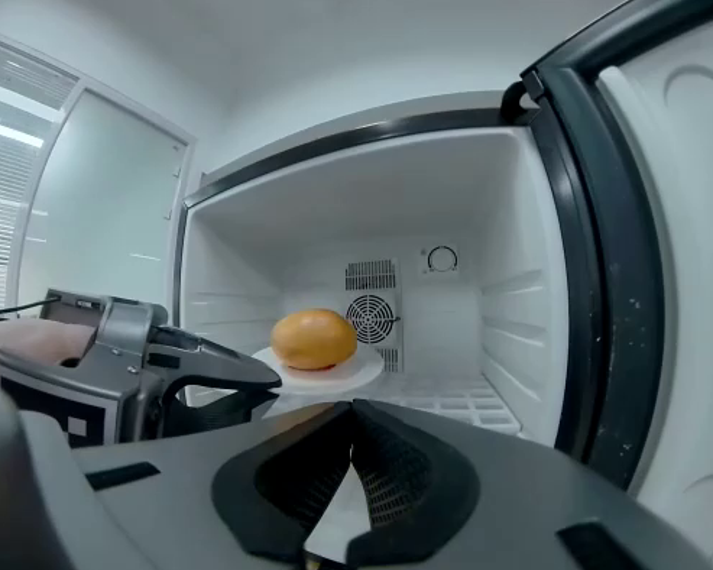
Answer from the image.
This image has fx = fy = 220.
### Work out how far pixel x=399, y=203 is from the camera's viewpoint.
I'd estimate 24.7 centimeters.

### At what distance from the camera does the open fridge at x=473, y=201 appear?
Roughly 23.4 centimeters from the viewpoint.

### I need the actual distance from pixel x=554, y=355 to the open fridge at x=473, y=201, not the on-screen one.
Roughly 19.0 centimeters.

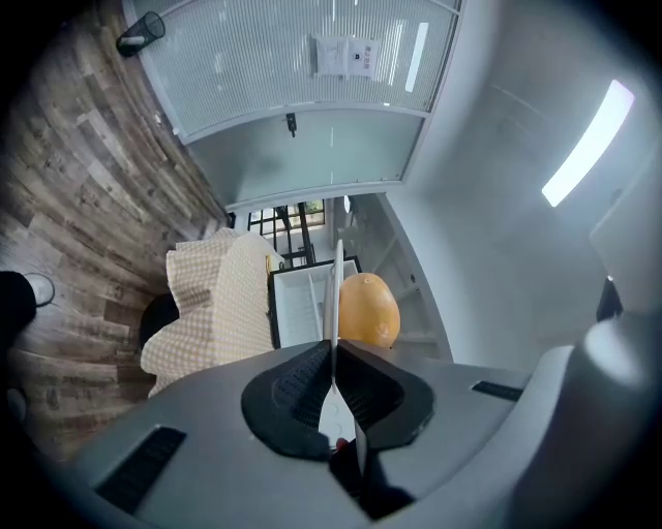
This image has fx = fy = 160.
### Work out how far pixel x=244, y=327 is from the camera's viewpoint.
I'd estimate 46.0 centimeters.

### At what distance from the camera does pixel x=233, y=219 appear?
Roughly 180.5 centimeters from the viewpoint.

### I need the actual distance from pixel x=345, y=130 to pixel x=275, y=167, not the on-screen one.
Roughly 79.6 centimeters.

